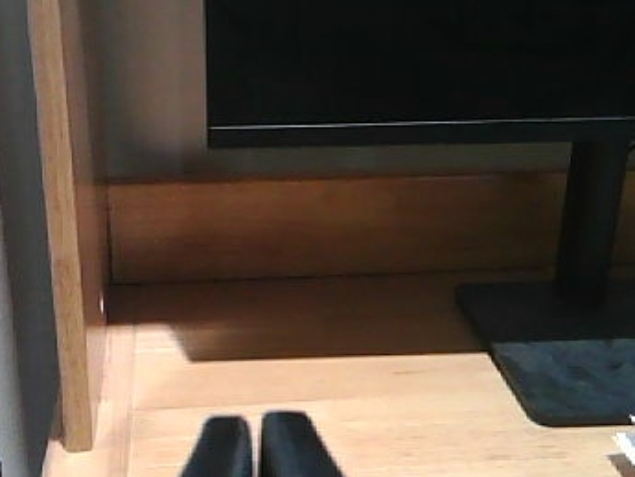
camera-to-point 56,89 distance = 410 millimetres
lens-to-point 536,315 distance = 639 millimetres
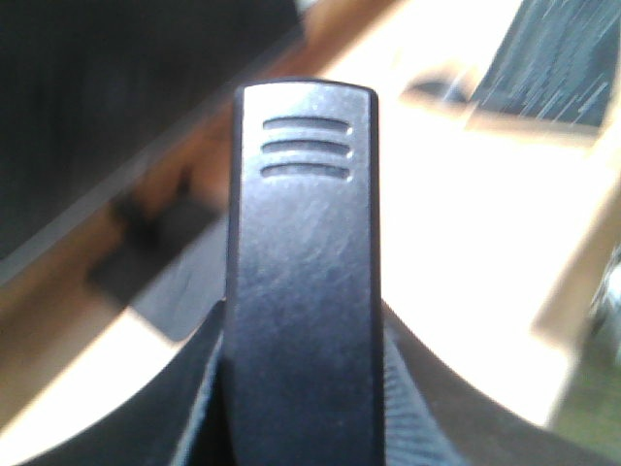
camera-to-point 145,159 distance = 431 millimetres
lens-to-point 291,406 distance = 77 millimetres
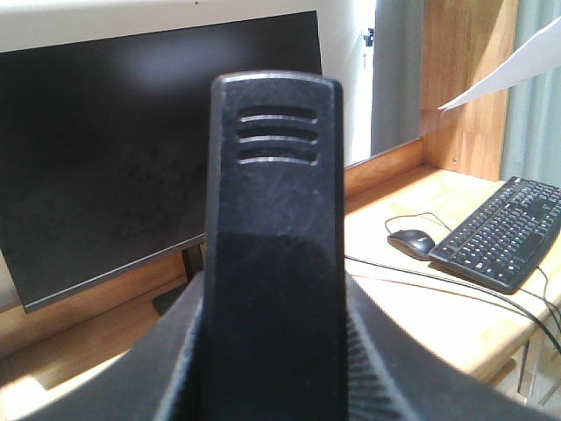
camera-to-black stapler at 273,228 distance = 89 millimetres
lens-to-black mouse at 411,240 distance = 855 millimetres
